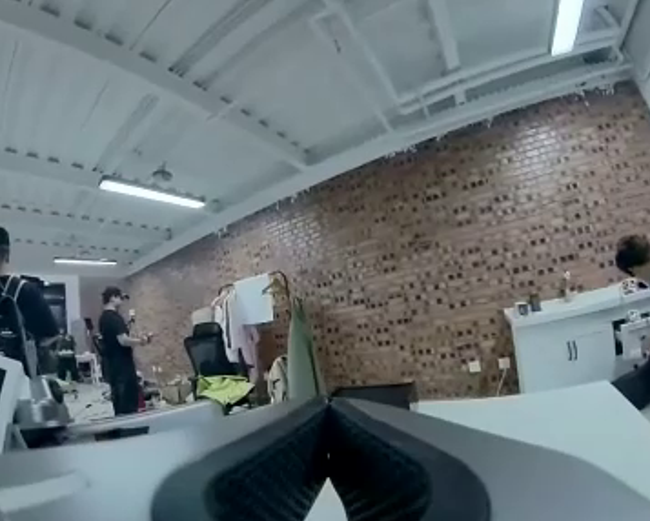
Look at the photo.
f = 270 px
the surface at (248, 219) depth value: 3.46 m
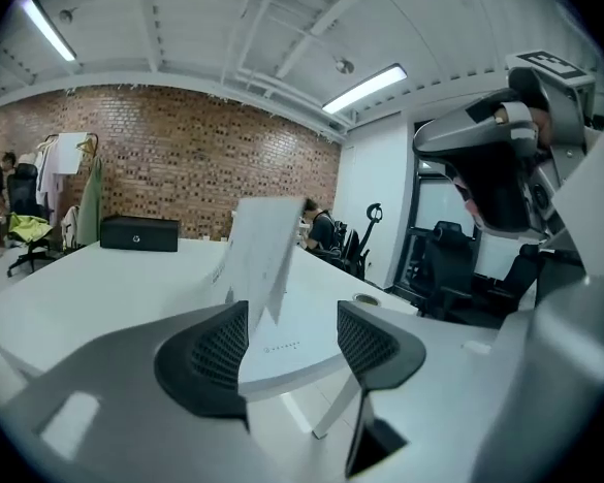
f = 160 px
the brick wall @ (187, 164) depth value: 1.55 m
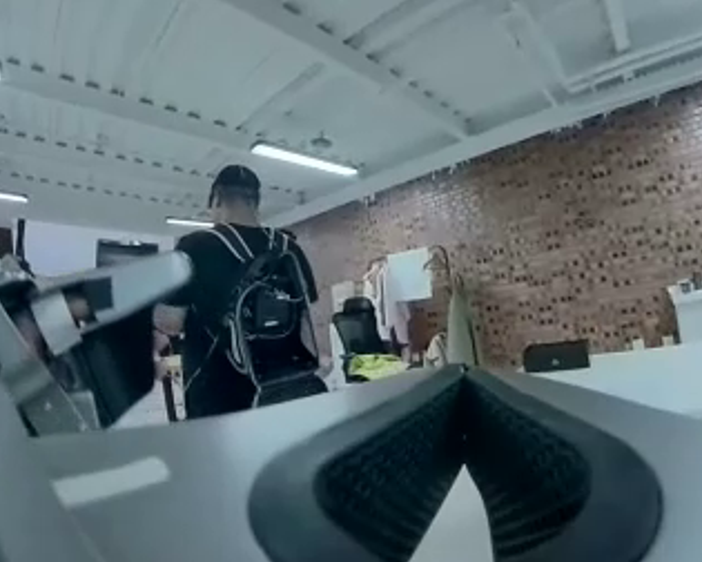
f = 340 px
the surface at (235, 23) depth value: 1.86 m
